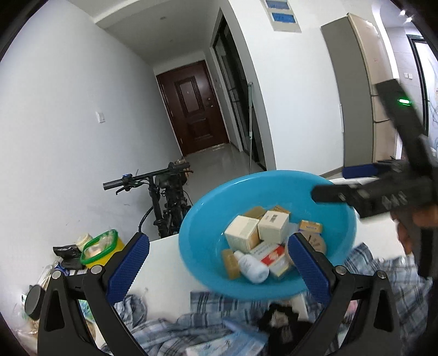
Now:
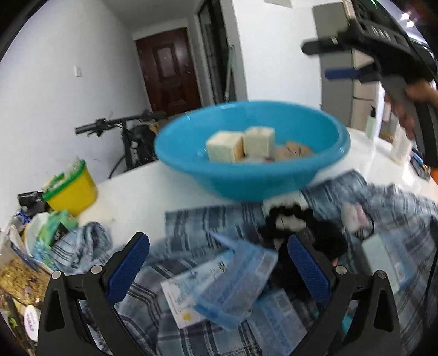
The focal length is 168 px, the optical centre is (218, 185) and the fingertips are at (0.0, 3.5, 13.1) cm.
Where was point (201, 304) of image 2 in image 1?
out of view
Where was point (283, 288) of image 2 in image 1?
out of view
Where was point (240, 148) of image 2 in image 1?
[255, 236]
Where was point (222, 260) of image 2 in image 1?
[229, 339]
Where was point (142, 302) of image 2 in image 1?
out of view
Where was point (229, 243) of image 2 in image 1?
[235, 328]
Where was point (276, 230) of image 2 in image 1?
[268, 326]
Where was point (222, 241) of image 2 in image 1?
[230, 327]
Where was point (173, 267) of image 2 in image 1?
[195, 339]
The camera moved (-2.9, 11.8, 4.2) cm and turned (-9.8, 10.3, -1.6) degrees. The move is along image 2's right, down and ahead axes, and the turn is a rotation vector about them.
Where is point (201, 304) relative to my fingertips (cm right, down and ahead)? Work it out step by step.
Match in image 1: out of view, so can't triangulate
Depth ≈ 11.3 cm
Right of the camera ≈ -1.4 cm
Down from the camera ≈ 9.9 cm
From the fingertips = (right, down, depth) - fingertips = (-1.4, 9.9, 11.3) - (0.0, 3.5, 13.1) = (-1.4, 6.4, -1.8) cm
Between the fingers? no
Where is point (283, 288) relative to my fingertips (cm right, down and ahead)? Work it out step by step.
Match in image 1: out of view, so can't triangulate
Depth ≈ 13.0 cm
Right of the camera ≈ 6.3 cm
Down from the camera ≈ 9.9 cm
From the fingertips = (right, down, depth) - fingertips = (6.3, 9.9, 13.0) - (0.0, 3.5, 13.1) = (6.3, 6.4, -0.1) cm
Between the fingers? no
